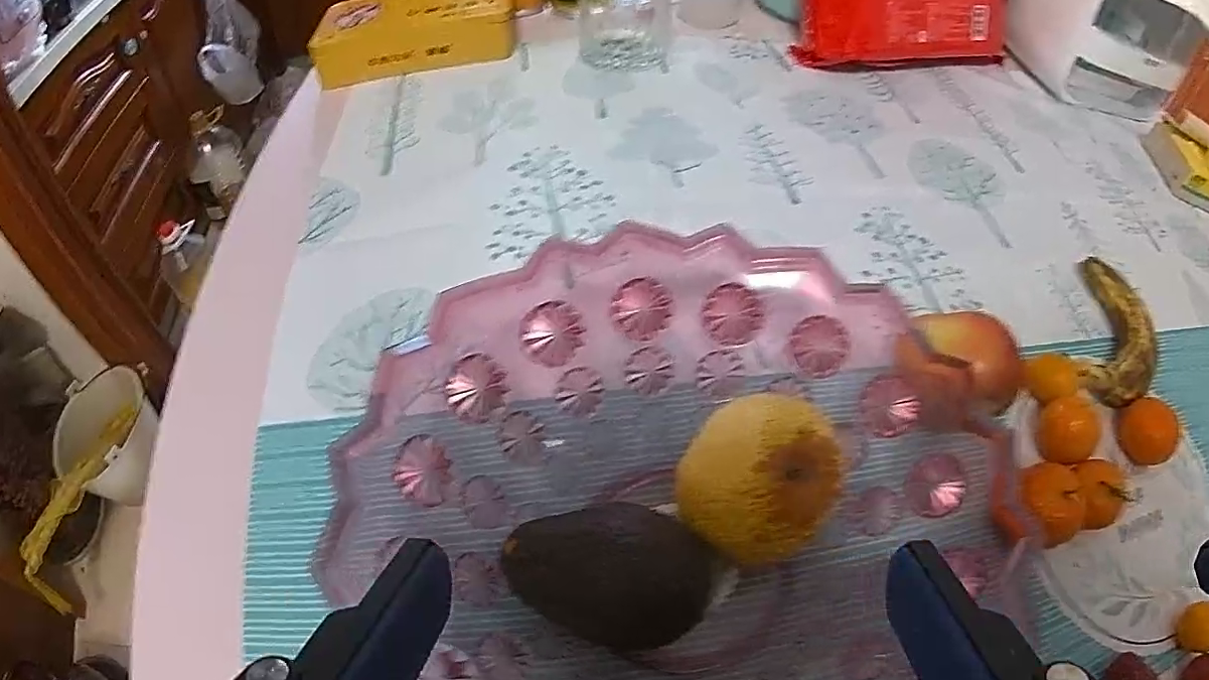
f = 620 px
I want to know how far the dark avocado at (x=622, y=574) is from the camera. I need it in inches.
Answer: 8.3
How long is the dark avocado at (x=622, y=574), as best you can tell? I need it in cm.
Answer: 8.0
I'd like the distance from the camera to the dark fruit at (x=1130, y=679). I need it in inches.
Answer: 8.6
